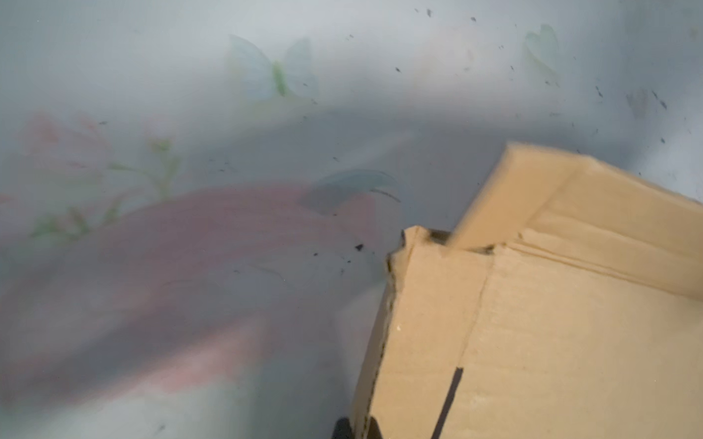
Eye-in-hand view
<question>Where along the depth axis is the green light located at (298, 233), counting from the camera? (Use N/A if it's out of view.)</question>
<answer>N/A</answer>
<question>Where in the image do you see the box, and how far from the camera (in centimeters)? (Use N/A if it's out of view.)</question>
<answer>(612, 351), 15.4 cm</answer>
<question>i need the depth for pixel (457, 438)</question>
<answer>13.7 cm</answer>
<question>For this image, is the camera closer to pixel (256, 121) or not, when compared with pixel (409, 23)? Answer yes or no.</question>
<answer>yes</answer>
